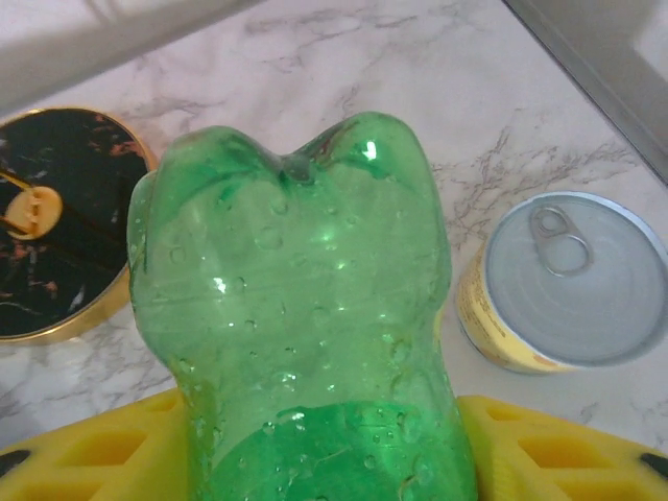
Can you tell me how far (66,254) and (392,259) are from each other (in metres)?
0.231

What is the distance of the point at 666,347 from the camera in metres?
0.210

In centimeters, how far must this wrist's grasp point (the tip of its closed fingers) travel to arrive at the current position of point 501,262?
11.1

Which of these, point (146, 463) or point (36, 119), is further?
point (36, 119)

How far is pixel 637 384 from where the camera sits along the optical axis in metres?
0.206

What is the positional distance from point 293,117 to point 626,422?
0.843 feet

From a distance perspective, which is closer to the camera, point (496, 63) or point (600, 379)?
point (600, 379)

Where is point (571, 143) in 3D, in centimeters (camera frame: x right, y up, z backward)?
(14.7, 6.8, -25.2)

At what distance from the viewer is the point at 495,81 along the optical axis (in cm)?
27.1

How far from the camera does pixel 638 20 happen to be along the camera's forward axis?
0.271m

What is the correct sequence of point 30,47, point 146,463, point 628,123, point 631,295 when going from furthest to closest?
point 30,47
point 628,123
point 631,295
point 146,463

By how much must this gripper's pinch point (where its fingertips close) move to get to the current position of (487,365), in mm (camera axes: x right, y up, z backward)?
(81, -23, -123)

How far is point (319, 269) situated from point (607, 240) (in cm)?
15.2

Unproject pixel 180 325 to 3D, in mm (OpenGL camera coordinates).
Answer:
(-27, -12, -71)

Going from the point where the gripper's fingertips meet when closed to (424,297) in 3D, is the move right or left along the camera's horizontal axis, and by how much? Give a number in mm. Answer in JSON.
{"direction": "right", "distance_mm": 17}

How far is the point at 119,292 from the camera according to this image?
0.235 m

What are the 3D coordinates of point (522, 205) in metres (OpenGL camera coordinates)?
(0.083, 0.021, -0.179)

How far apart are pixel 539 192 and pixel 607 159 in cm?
4.9

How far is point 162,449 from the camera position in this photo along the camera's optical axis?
66 mm

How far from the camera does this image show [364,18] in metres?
0.299

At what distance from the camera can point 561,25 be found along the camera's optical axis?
297 mm

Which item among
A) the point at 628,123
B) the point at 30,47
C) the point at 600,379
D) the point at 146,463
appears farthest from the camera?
the point at 30,47

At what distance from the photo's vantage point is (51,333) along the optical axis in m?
0.227

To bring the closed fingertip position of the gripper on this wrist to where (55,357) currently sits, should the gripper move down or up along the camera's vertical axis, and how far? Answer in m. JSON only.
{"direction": "down", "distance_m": 0.025}

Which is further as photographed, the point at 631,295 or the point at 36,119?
the point at 36,119

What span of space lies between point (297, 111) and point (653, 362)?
0.252m

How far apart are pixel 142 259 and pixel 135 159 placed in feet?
0.680
